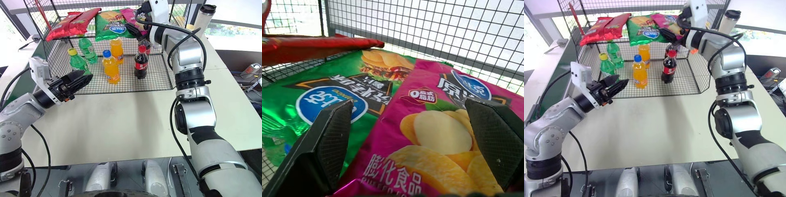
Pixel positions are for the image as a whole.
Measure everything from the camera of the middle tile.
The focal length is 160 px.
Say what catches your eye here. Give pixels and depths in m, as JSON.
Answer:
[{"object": "pink bag", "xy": [434, 136], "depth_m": 0.105}]

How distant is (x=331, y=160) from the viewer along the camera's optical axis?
0.228 ft

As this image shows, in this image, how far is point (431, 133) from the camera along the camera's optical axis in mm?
106

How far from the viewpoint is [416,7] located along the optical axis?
66.8cm

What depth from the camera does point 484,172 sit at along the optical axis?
0.092m

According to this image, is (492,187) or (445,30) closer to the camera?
(492,187)

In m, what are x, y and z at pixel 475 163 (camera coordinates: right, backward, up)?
(0.050, -0.096, -0.039)

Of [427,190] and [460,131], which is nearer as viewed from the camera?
[427,190]

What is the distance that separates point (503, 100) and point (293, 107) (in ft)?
0.622

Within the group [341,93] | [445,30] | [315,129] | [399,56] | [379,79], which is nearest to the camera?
[315,129]

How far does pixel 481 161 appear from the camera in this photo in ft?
0.319

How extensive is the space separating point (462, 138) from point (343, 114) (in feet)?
0.259

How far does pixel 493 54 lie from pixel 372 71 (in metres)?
0.612

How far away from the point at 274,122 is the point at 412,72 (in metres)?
0.134

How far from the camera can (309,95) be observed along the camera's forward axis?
0.387 ft

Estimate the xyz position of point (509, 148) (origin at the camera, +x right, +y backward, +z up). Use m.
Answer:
(0.049, -0.066, -0.021)

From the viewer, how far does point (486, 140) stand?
8.1cm

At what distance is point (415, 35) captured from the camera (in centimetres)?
72.6
